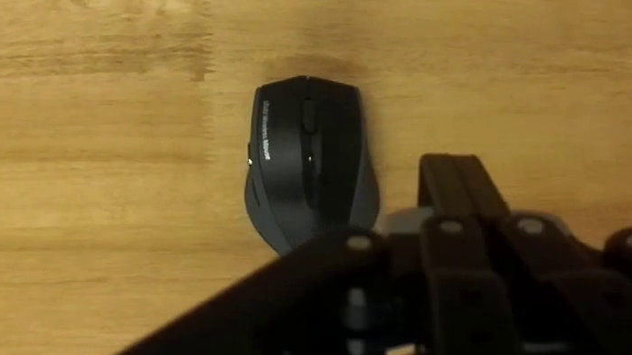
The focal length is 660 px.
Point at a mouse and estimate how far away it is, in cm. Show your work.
Position in the image: (306, 153)
Opposite edges: (247, 174), (368, 150)
Size in pixels = √((368 - 247)² + (174 - 150)²) = 123 px
Actual size ≈ 6.3 cm
Depth = focal length × actual size / size in pixels = 660 × 6.3 / 123 = 33.8 cm
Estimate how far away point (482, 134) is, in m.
0.361
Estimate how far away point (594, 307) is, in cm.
9.6
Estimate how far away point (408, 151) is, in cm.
36.0
